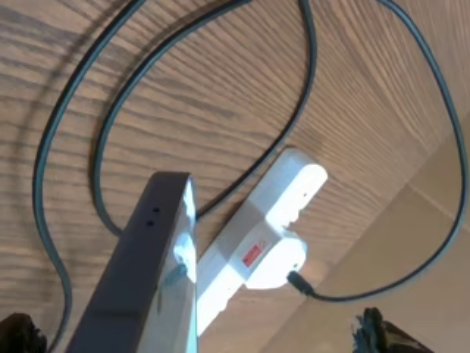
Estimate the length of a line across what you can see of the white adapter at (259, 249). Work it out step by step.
True size ≈ 6.4 cm
Edges: (226, 224), (289, 272)
Apparent size = √((289 − 226)² + (272 − 224)²) = 79 px
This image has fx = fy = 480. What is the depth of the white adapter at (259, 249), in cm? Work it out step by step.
Distance from the camera = focal length × true size ÷ apparent size = 480 × 6.4 ÷ 79 = 38.9 cm
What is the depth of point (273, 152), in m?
0.367
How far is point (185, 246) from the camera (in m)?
0.091
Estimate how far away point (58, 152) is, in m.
0.231
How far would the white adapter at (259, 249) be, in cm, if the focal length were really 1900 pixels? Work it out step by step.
Distance from the camera = focal length × true size ÷ apparent size = 1900 × 6.4 ÷ 79 = 153.9 cm
